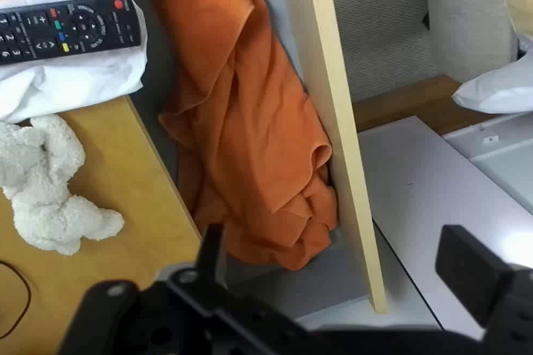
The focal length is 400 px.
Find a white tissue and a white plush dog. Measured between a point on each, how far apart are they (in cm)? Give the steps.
White tissue: pixel (16, 92), depth: about 41.9 cm
White plush dog: pixel (26, 159), depth: about 42.1 cm
Gap in the image plane: about 7.2 cm
Depth gap = 42.1 - 41.9 = 0.2 cm
Total distance = sqrt(gap in the image plane^2 + depth gap^2) = sqrt(7.2^2 + 0.2^2) = 7.2 cm
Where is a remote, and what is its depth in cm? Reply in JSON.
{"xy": [21, 34], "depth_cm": 38.7}
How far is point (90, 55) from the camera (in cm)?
42.2
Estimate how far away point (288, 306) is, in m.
0.87
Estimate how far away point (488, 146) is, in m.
1.09
